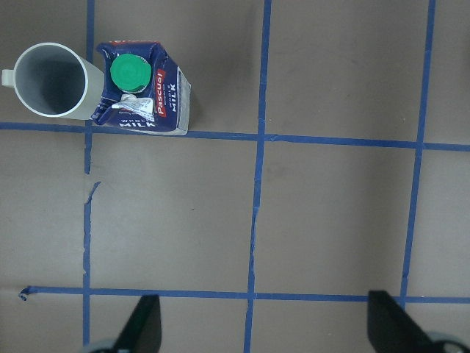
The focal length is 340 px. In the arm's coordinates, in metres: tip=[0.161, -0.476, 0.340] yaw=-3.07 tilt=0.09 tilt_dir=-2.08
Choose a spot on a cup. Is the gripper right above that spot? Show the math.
Cup: at (51, 81)
Where the gripper would land: (234, 206)
Error right in the picture ≈ -0.242 m
Error up in the picture ≈ 0.180 m
Picture right, in the arm's axes = (cos(yaw), sin(yaw)) = (cos(-3.07), sin(-3.07)) = (-0.997, -0.072)
Picture up, in the arm's axes = (-sin(yaw), cos(yaw)) = (0.072, -0.997)
Move = error right · picture right + error up · picture up = -0.242 · (-0.997, -0.072) + 0.180 · (0.072, -0.997) = (0.254, -0.162) m
Target = tip + move = (0.161, -0.476) + (0.254, -0.162) = (0.415, -0.638) m
Distance to move = √(0.254² + (-0.162)²) = 0.301 m
Lined up (within 0.02 m)? 0.301 ≥ 0.02, so no
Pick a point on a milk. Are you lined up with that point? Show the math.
Milk: at (144, 89)
Where the gripper would land: (234, 206)
Error right in the picture ≈ -0.084 m
Error up in the picture ≈ 0.131 m
Picture right, in the arm's axes = (cos(yaw), sin(yaw)) = (cos(-3.07), sin(-3.07)) = (-0.997, -0.072)
Picture up, in the arm's axes = (-sin(yaw), cos(yaw)) = (0.072, -0.997)
Move = error right · picture right + error up · picture up = -0.084 · (-0.997, -0.072) + 0.131 · (0.072, -0.997) = (0.093, -0.125) m
Target = tip + move = (0.161, -0.476) + (0.093, -0.125) = (0.254, -0.601) m
Distance to move = √(0.093² + (-0.125)²) = 0.156 m
Lined up (within 0.02 m)? 0.156 ≥ 0.02, so no
